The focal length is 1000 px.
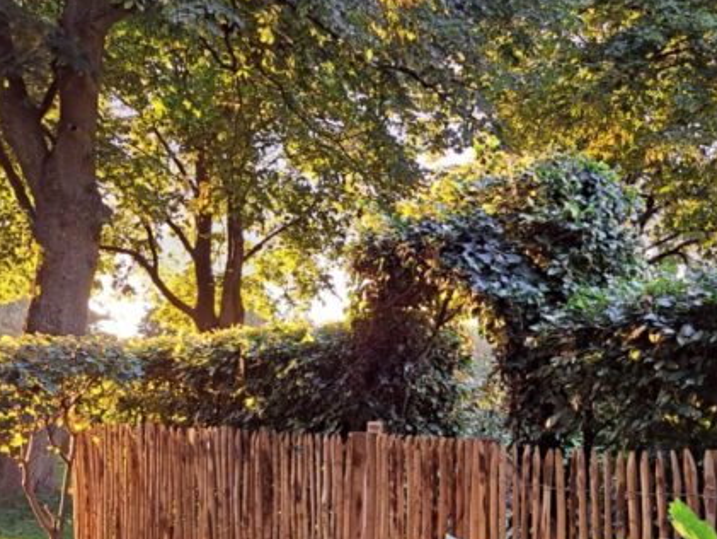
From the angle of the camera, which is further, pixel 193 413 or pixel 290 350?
pixel 193 413

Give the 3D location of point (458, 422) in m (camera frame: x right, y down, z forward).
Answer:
(0.79, 1.19, 7.71)

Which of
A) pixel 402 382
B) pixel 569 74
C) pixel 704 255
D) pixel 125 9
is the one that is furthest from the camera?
pixel 704 255

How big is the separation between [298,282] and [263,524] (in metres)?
19.1

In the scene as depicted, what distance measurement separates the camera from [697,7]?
16.9 metres

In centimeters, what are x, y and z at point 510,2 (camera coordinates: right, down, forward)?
(220, -375, 1474)

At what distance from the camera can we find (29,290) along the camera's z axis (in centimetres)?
2273

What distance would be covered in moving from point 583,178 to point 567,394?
163 cm

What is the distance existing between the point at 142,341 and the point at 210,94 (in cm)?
767

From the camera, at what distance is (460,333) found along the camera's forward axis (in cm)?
742

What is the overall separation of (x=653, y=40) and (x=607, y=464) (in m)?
13.2

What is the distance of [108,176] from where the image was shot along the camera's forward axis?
20632 millimetres

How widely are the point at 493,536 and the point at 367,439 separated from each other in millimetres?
1417

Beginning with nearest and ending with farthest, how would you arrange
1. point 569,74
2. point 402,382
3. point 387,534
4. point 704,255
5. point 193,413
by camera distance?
point 387,534 < point 402,382 < point 193,413 < point 569,74 < point 704,255

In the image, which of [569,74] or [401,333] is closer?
[401,333]

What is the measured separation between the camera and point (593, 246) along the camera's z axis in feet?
21.3

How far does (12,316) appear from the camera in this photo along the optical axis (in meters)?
62.3

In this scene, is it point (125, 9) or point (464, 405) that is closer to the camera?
point (464, 405)

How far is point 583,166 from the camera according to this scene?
6.68 meters

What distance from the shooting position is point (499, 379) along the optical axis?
6.42 m

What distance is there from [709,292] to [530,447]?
1421 mm

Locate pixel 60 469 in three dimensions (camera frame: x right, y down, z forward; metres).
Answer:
(-4.42, 3.02, 15.22)

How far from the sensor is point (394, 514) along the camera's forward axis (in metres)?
6.39
